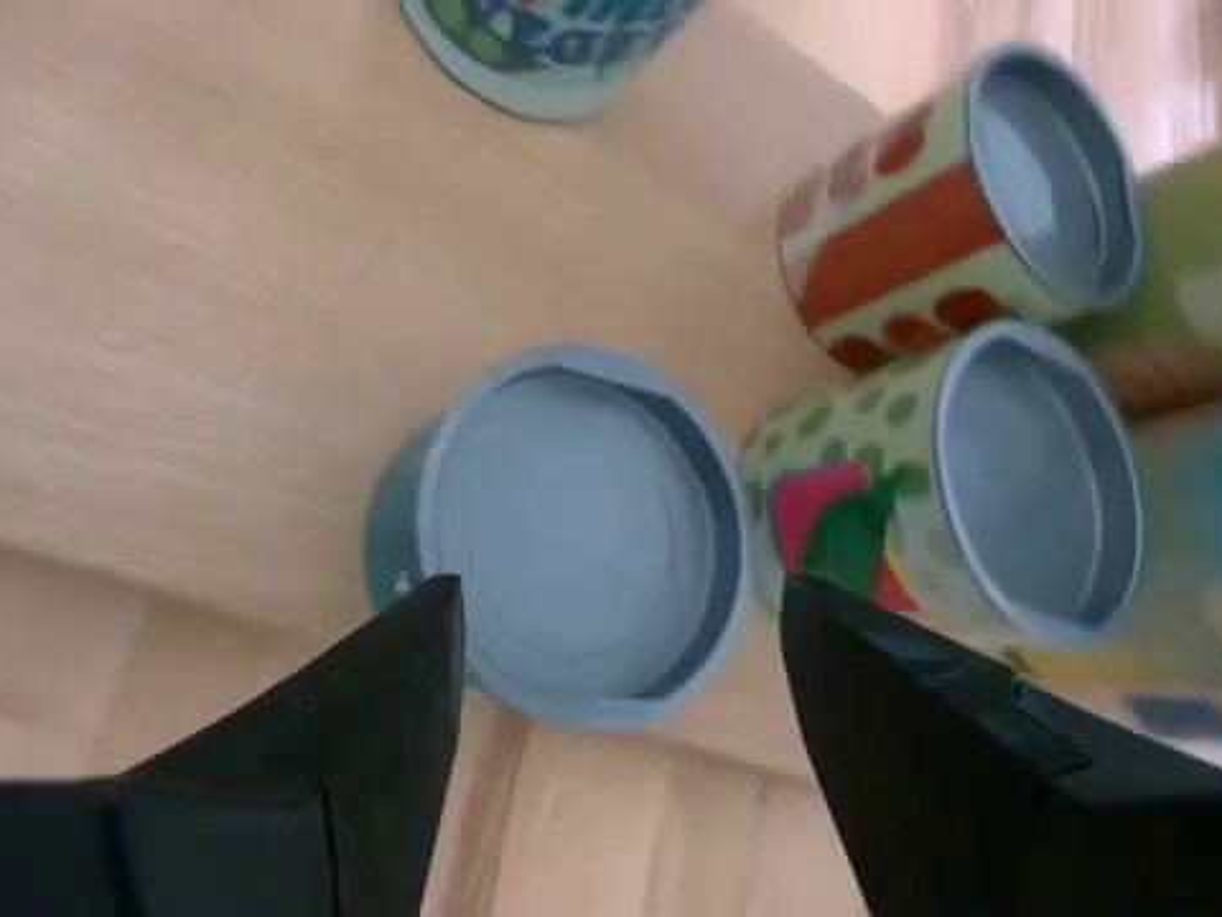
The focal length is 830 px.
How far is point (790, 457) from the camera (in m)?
0.179
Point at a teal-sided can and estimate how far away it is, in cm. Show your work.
Location: (568, 538)
Edges: (439, 420), (723, 664)
Span in the image = √((723 - 439)² + (664 - 420)²) = 374 px
True span ≈ 6.3 cm
Depth = focal length · true span / span in the image = 830 · 6.3 / 374 = 14.0 cm
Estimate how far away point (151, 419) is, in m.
0.137
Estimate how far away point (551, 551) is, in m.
0.135
